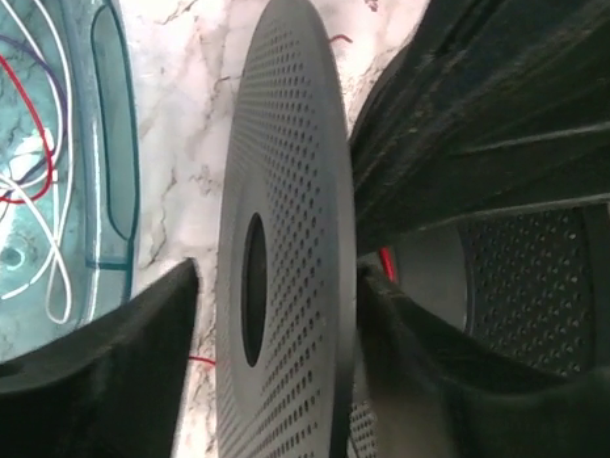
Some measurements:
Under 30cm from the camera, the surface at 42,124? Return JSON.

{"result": true}

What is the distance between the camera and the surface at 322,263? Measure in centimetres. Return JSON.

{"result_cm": 10.6}

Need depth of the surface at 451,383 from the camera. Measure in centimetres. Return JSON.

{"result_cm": 6.4}

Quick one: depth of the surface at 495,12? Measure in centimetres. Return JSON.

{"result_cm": 7.9}

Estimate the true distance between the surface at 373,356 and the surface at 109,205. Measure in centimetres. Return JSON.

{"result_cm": 11.8}

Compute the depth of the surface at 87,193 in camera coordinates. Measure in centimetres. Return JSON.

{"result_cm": 18.1}

